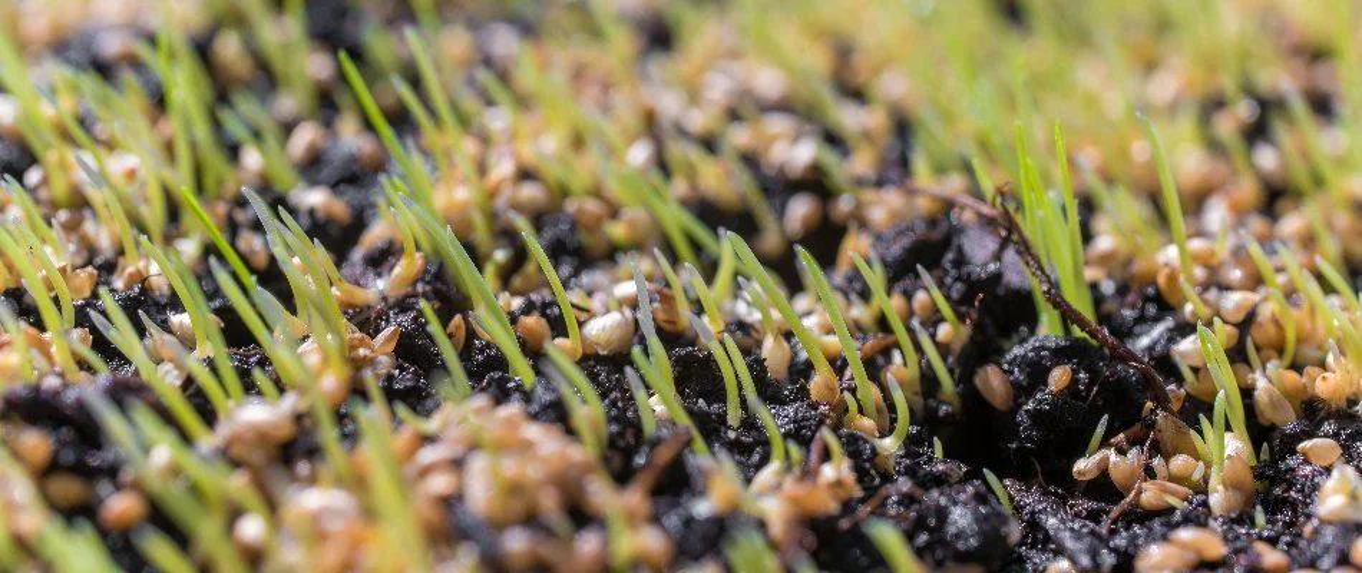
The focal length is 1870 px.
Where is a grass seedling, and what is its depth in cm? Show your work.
Pixel: (1054, 229)
Edges: (1018, 123), (1077, 333)
Span in the image = sqrt((1077 - 1018)^2 + (333 - 123)^2) = 218 px
Real span ≈ 2.9 cm
Depth = focal length * real span / span in the image = 1870 * 2.9 / 218 = 24.9 cm
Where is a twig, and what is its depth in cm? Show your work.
Pixel: (1054, 290)
Edges: (908, 184), (1166, 398)
Span in the image = sqrt((1166 - 908)^2 + (398 - 184)^2) = 335 px
Real span ≈ 4.4 cm
Depth = focal length * real span / span in the image = 1870 * 4.4 / 335 = 24.6 cm
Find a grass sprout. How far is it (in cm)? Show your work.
Pixel: (1172, 208)
Edges: (1146, 116), (1199, 307)
Span in the image = sqrt((1199 - 1146)^2 + (307 - 116)^2) = 198 px
Real span ≈ 2.7 cm
Depth = focal length * real span / span in the image = 1870 * 2.7 / 198 = 25.5 cm
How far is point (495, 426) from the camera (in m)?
0.208
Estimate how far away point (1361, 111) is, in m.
0.292
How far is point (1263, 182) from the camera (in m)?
0.310
